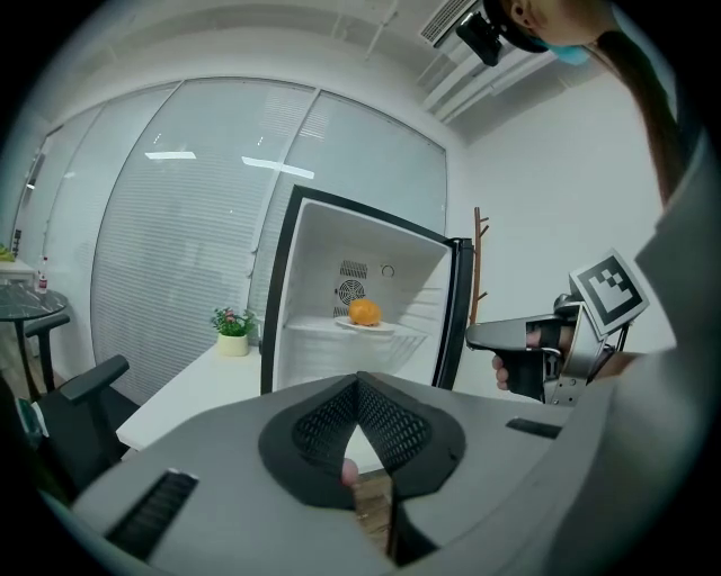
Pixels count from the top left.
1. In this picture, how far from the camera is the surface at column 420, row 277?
The depth is 491 millimetres.
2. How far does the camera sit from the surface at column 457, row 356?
Approximately 370 millimetres.
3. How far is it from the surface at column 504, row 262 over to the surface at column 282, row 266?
It's about 1211 millimetres.
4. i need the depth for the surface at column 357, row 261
536 millimetres or so.
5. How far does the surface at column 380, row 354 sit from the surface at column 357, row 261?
Around 330 millimetres, point to point.
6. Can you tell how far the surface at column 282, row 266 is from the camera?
Depth: 267 millimetres.
